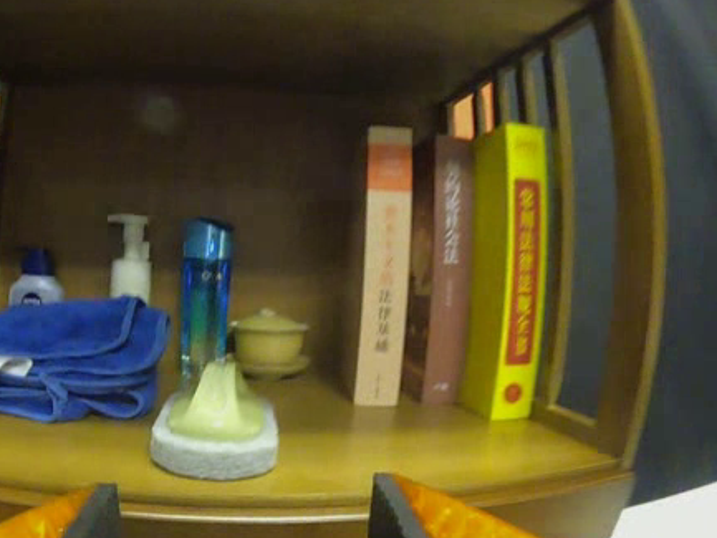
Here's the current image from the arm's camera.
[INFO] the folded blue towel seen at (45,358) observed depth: 356 mm
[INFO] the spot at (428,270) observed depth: 514 mm
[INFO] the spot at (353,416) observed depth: 447 mm
